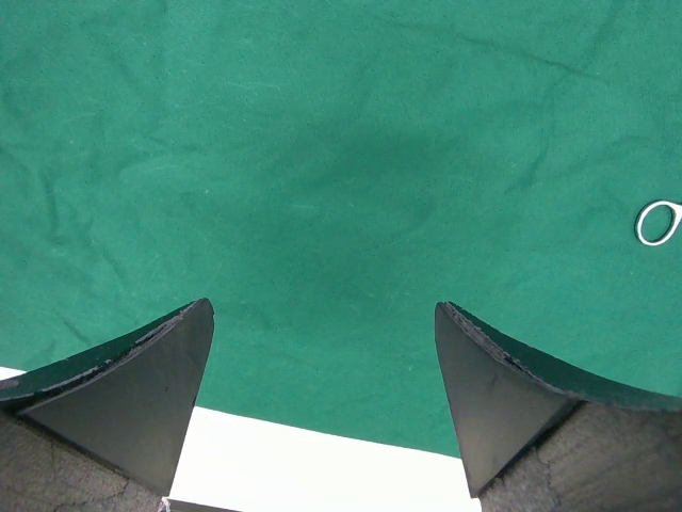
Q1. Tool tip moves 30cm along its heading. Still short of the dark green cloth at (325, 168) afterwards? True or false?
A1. false

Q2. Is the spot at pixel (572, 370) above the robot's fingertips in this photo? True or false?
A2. false

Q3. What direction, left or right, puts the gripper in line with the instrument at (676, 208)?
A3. right

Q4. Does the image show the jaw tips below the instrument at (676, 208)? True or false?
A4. true

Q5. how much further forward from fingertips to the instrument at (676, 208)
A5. 125mm

